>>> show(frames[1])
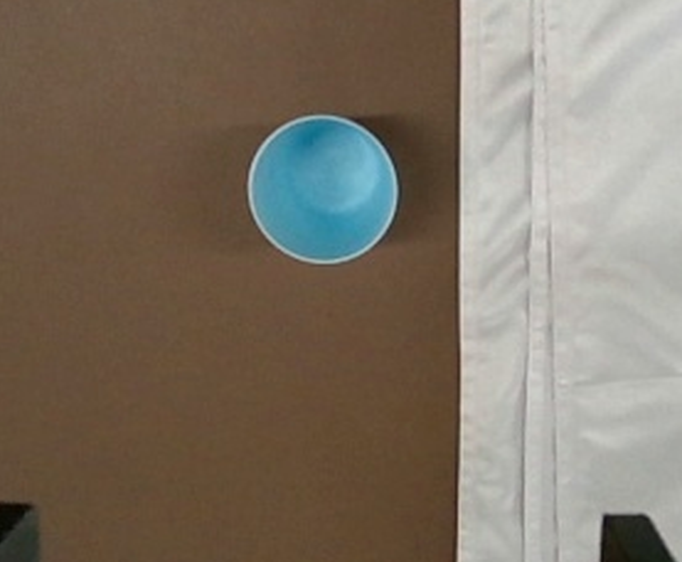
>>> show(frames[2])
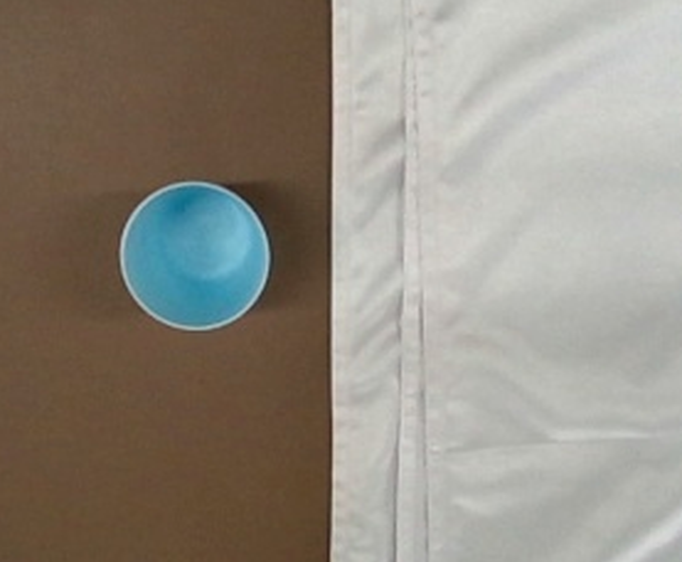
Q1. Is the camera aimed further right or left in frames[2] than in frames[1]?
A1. right

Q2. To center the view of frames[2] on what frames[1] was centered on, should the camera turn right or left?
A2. left

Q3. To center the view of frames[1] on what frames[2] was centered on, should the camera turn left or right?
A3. right

